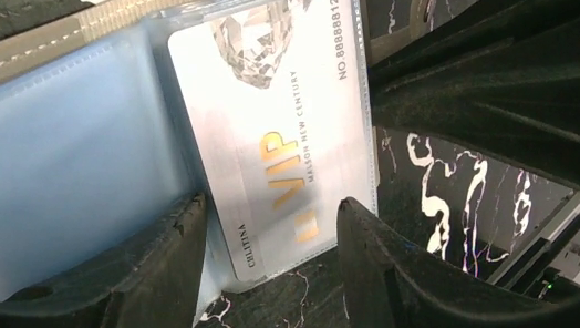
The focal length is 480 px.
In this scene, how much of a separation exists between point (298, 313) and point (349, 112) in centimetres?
10.1

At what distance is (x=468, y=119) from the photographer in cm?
15.4

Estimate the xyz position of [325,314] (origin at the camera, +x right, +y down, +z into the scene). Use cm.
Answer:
(1.7, 7.0, 22.5)

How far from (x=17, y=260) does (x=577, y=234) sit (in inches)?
18.54

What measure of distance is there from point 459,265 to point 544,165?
0.167 meters

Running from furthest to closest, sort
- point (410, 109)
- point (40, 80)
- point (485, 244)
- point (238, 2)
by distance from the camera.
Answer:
1. point (485, 244)
2. point (410, 109)
3. point (238, 2)
4. point (40, 80)

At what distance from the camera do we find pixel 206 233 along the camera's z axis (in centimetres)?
15.2

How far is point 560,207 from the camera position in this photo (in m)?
0.410

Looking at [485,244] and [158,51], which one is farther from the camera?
[485,244]

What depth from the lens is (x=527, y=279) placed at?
0.394 metres

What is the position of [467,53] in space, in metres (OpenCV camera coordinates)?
(0.054, -0.034, 0.146)

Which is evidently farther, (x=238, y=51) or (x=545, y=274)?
(x=545, y=274)

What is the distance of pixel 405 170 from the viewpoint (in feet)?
0.758

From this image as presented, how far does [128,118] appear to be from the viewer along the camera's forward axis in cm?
11.8

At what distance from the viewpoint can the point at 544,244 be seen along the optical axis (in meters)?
0.402

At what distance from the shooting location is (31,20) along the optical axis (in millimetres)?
107

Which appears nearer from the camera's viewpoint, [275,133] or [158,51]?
[158,51]

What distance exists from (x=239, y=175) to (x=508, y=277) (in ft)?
1.006

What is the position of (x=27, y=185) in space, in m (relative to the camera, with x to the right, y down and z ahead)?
(-0.058, 0.005, 0.104)

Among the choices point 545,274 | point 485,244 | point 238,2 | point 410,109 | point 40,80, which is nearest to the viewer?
point 40,80

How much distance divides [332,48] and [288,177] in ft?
0.135

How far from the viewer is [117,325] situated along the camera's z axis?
0.225 ft

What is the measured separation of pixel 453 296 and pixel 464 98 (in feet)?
0.281
